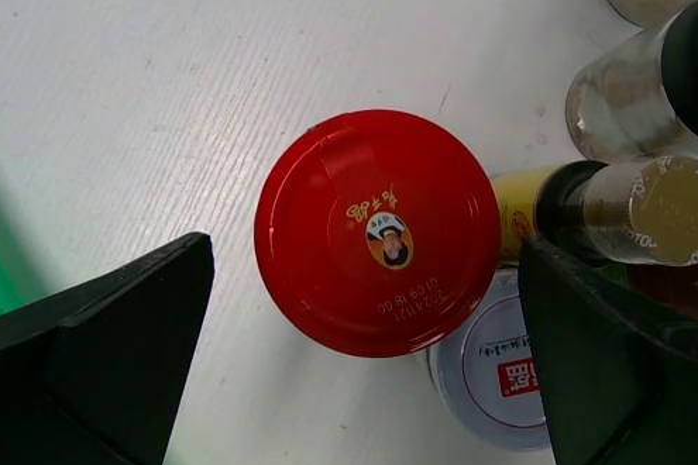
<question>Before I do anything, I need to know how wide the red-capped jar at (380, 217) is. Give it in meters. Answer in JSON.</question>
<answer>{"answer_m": 0.065}</answer>
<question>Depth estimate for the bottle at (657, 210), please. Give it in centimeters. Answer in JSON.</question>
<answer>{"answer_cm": 13.7}</answer>
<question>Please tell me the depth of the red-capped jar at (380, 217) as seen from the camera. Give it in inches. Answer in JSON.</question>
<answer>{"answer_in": 5.7}</answer>
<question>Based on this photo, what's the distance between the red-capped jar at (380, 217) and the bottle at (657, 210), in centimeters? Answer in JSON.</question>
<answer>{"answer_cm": 7.0}</answer>
